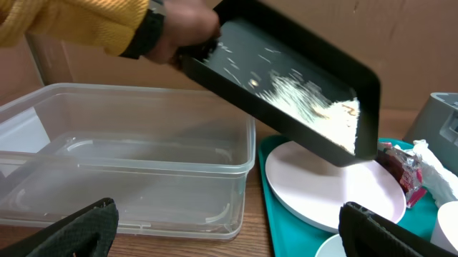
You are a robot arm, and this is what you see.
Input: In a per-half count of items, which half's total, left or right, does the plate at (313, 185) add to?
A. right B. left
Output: A
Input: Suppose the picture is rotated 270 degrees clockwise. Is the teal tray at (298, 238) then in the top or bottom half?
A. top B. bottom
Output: A
